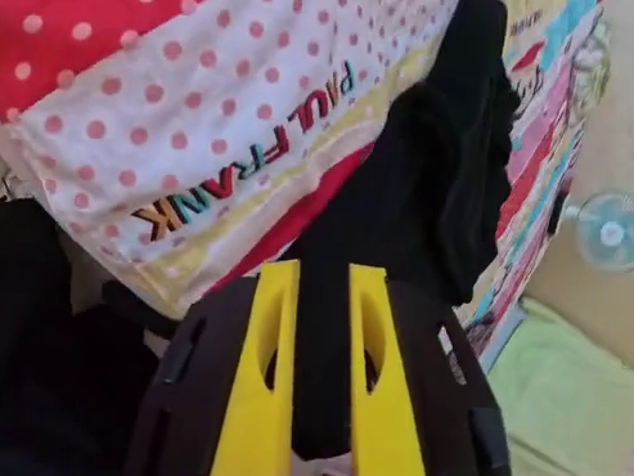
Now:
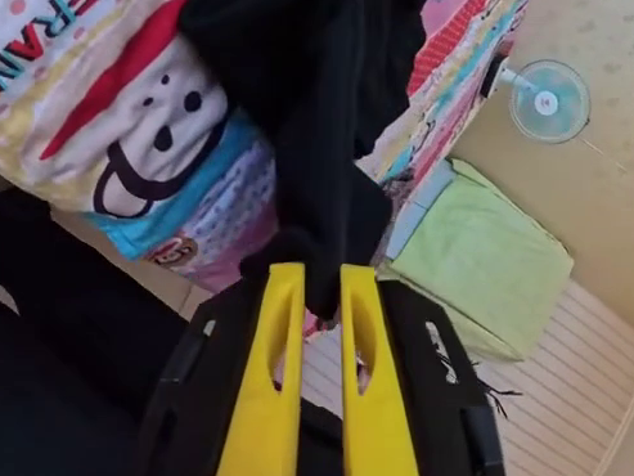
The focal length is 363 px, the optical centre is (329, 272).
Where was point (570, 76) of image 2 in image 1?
[631, 204]
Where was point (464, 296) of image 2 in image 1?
[543, 437]
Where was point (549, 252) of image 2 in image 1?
[626, 384]
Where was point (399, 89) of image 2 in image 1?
[489, 240]
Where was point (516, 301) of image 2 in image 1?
[596, 439]
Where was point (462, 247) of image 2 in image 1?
[538, 389]
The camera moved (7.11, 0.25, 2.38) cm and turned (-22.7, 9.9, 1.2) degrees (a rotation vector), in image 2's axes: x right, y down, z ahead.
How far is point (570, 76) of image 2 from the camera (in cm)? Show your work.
Same point in image 1: (631, 204)
Lens distortion: too large to triangulate
Depth ≈ 124.2 cm
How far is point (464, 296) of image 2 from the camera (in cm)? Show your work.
Same point in image 1: (543, 437)
Lens distortion: too large to triangulate
Depth ≈ 241.4 cm
